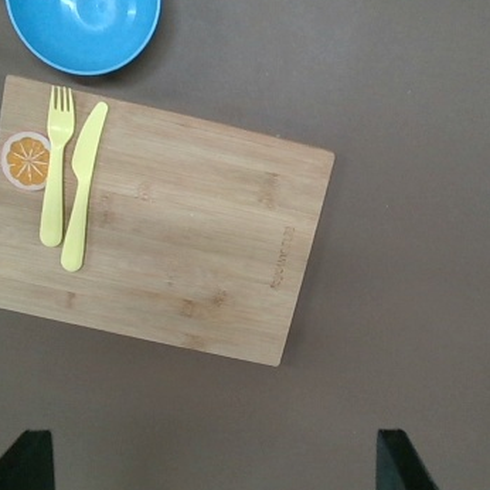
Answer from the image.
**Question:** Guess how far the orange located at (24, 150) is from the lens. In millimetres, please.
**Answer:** 538

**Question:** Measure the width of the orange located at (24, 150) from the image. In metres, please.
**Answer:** 0.046

